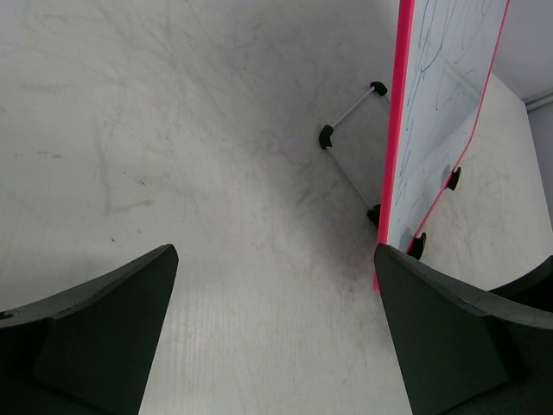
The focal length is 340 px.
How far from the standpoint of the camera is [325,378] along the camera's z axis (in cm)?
27.7

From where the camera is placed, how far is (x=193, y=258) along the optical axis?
0.776 ft

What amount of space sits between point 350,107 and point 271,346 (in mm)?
273

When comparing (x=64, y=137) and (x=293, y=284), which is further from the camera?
(x=293, y=284)

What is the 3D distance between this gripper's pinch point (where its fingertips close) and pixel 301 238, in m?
0.153

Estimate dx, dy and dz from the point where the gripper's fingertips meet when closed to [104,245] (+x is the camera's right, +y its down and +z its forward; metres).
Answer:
(-0.104, 0.003, 0.056)

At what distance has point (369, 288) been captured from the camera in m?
0.335

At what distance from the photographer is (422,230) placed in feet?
1.381

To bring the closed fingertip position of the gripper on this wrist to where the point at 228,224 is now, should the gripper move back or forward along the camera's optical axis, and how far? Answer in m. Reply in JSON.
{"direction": "forward", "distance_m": 0.110}

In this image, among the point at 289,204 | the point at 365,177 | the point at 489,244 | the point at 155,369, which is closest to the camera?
the point at 155,369

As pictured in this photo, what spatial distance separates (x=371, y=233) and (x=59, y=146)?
287mm

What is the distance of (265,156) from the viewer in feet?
0.977

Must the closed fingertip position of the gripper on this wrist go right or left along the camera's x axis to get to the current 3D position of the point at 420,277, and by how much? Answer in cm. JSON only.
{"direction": "right", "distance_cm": 4.5}

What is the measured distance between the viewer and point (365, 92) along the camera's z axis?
1.364ft

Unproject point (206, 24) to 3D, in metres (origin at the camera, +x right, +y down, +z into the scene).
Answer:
(-0.062, -0.164, 0.293)

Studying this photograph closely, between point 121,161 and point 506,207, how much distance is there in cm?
65.3

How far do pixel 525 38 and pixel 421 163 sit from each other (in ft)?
2.179

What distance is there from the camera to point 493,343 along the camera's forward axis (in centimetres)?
6.8

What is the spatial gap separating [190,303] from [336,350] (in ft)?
0.456

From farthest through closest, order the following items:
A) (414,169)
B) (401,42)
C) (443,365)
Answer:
(414,169) > (401,42) > (443,365)

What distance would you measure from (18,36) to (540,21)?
0.859m

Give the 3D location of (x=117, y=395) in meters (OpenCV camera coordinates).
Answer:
(-0.046, 0.052, 0.096)

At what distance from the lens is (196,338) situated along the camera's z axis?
0.224 metres

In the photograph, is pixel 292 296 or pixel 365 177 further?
pixel 365 177

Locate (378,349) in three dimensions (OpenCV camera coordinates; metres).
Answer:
(0.096, 0.130, 0.320)

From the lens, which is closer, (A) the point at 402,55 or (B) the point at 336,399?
(A) the point at 402,55

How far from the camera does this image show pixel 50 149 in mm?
200
